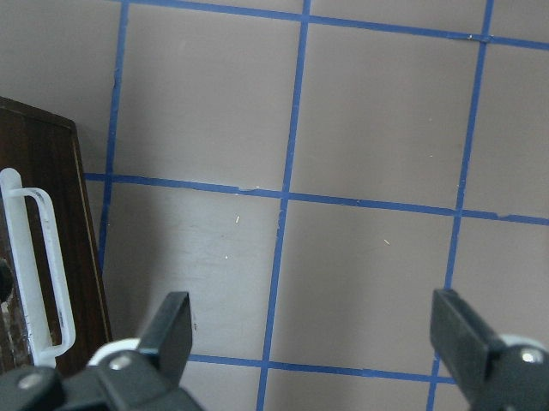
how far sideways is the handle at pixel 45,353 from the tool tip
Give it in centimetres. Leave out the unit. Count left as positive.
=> 23.8
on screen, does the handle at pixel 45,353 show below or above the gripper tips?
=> below
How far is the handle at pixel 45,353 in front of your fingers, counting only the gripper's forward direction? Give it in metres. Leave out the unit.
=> 0.185
